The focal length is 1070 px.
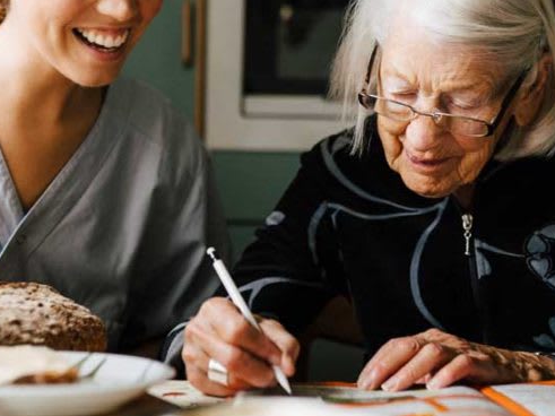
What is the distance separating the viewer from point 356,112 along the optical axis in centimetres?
150

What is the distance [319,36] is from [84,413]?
202 cm

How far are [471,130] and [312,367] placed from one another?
140 cm

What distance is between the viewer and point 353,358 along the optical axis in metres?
2.63

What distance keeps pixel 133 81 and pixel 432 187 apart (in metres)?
0.55

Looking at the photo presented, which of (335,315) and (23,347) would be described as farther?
(335,315)

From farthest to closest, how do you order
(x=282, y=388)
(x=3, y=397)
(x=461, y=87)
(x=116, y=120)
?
(x=116, y=120), (x=461, y=87), (x=282, y=388), (x=3, y=397)

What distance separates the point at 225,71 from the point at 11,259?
50.0 inches

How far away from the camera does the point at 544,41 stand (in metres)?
1.35

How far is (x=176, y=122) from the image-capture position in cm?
164

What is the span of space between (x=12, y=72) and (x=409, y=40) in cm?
58

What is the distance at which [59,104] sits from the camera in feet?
5.05

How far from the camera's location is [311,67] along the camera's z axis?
268 centimetres

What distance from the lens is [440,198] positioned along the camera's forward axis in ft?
4.60

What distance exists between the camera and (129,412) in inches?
32.4

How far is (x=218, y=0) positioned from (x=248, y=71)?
0.63 feet

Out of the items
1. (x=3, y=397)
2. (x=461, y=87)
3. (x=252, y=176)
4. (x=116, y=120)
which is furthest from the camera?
(x=252, y=176)

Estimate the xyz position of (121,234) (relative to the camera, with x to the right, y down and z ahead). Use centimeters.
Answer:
(-23, 4, 155)

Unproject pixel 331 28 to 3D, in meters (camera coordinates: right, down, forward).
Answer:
(0.14, -0.46, 2.69)

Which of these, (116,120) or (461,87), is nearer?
(461,87)

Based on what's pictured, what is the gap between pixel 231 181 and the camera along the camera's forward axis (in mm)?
2661

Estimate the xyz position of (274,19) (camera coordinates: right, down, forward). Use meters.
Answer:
(-0.01, -0.47, 2.66)

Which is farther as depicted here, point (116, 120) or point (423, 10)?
point (116, 120)
